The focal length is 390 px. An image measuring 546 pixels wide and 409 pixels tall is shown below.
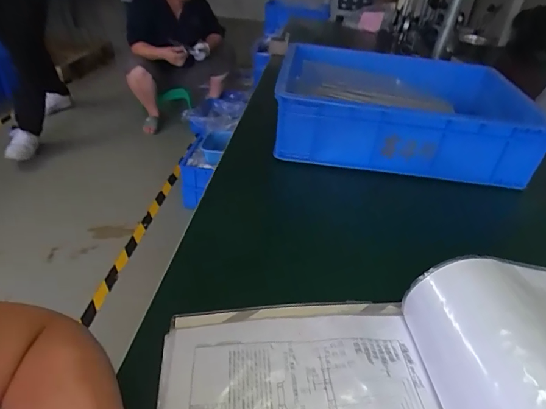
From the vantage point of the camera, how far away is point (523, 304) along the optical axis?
0.969ft

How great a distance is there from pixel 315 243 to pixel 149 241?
2.609 ft

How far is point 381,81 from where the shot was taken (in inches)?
27.42

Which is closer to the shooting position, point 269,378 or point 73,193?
point 269,378

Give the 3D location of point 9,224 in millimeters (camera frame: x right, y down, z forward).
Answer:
(-845, 65, 1293)

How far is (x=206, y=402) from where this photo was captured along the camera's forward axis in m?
0.29

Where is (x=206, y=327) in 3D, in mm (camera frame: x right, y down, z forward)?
(-58, 108, 344)

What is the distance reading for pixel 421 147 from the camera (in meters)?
0.58

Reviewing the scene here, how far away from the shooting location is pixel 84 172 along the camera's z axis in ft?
4.90

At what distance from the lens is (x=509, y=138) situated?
1.774 ft

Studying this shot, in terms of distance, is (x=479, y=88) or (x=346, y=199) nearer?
(x=346, y=199)

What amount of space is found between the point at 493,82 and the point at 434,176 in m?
0.27

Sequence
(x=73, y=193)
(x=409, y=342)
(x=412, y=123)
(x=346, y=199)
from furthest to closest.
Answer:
(x=73, y=193) > (x=346, y=199) > (x=412, y=123) > (x=409, y=342)

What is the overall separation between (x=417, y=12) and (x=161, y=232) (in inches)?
40.84

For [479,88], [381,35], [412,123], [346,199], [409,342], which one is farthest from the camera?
[381,35]

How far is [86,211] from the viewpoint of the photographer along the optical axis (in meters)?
1.44

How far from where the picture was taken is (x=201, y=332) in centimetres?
34.0

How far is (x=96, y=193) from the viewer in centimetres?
149.2

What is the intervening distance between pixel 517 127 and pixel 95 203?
138.1 centimetres

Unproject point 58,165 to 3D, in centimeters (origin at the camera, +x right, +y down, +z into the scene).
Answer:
(-79.3, -14.6, 148.2)

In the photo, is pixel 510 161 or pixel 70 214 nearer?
pixel 510 161

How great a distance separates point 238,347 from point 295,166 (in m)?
0.34

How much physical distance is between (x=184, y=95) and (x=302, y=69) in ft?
4.23
